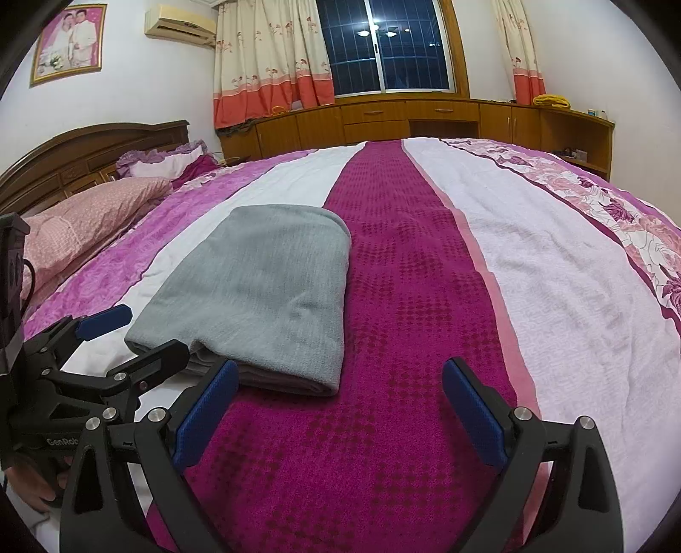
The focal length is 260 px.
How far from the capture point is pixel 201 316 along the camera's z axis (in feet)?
0.505

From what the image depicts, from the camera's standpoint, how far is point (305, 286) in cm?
16.4

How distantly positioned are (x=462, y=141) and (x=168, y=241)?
4.008 ft

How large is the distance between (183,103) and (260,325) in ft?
7.559

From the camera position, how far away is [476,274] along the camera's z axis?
0.186 metres

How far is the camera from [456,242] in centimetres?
23.0

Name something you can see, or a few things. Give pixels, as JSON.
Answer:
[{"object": "wooden headboard", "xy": [85, 149]}]

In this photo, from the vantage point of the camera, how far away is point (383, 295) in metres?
0.189

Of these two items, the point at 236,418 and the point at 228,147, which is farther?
the point at 228,147

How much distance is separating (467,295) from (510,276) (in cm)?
4.7

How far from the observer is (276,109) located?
1916mm

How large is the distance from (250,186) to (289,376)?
0.636 meters

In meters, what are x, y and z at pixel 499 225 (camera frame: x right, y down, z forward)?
(0.172, -0.064, 0.241)

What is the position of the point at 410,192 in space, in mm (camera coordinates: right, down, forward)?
(106, -141, 373)

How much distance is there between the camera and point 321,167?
2.218ft

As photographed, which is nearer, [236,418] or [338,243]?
[236,418]

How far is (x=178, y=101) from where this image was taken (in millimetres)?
1376

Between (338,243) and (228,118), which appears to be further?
(228,118)
